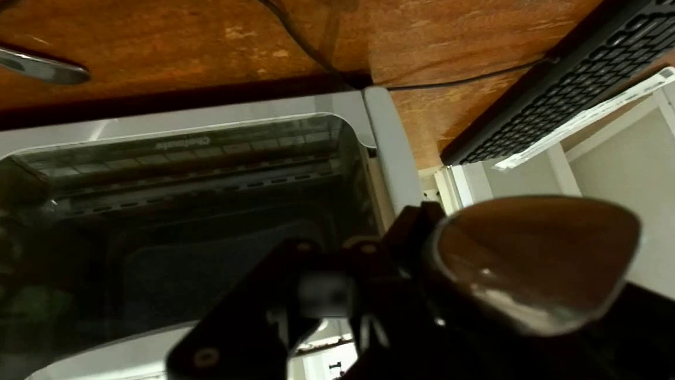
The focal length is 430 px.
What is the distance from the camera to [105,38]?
0.871ft

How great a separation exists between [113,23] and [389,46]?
192 millimetres

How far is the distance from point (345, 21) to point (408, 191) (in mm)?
128

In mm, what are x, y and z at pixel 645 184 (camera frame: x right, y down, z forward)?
(1666, -30, 2331)

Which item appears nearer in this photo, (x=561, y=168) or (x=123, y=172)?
(x=123, y=172)

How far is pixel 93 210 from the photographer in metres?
0.39

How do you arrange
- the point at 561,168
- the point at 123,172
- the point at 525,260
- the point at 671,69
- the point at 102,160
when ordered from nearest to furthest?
the point at 525,260 → the point at 102,160 → the point at 123,172 → the point at 671,69 → the point at 561,168

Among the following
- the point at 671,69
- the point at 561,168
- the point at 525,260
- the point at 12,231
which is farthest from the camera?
the point at 561,168

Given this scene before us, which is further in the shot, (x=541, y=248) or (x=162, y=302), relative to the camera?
(x=162, y=302)

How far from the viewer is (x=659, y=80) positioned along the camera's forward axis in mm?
506

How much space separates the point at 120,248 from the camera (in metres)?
0.48

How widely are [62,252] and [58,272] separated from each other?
0.02 m

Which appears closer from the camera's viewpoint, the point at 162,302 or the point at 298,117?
the point at 298,117

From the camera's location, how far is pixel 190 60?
0.987 ft

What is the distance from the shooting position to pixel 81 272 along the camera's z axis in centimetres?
41.9

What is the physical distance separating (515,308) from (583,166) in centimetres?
296.9

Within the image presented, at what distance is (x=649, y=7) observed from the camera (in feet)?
1.07

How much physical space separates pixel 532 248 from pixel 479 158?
1.609ft

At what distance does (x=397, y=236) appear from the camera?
0.14 metres

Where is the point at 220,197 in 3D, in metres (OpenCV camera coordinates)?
(-0.116, 0.008, 0.424)

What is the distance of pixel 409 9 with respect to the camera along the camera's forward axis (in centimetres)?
30.0

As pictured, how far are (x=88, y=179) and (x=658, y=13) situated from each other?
0.49 meters

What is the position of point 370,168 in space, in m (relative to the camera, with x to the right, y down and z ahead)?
(0.025, -0.016, 0.326)
